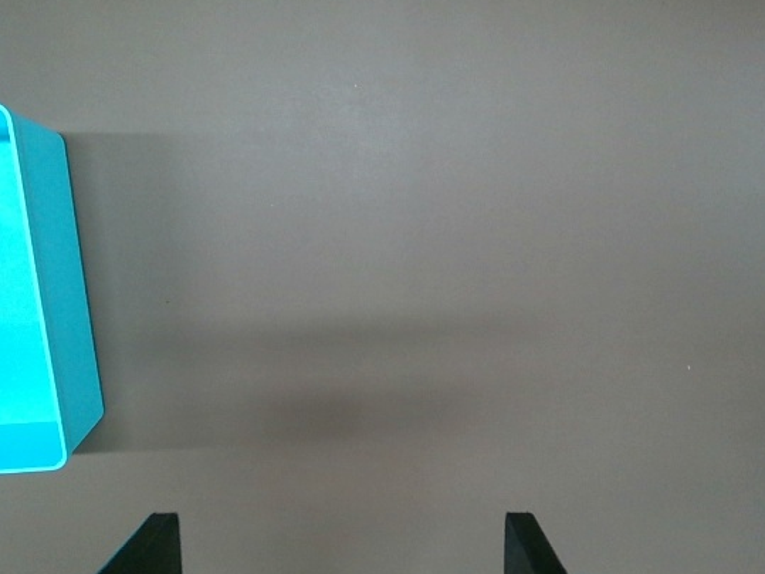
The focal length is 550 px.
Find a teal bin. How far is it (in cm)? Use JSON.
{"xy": [10, 385], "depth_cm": 59.0}
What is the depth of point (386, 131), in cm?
55.7
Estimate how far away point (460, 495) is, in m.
0.646
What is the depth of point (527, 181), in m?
0.575
